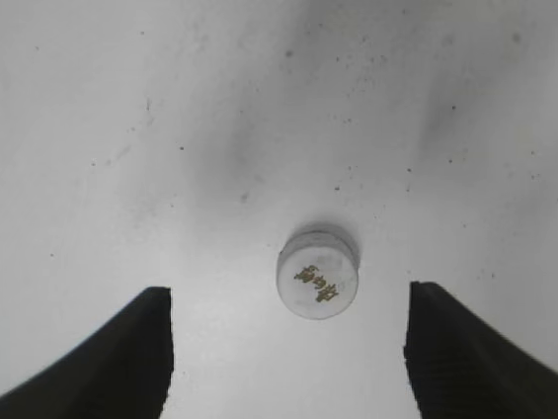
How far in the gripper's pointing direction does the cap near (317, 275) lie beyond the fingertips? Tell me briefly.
Estimated 39 mm.
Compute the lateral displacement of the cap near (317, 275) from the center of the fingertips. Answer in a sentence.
It's 9 mm to the right.
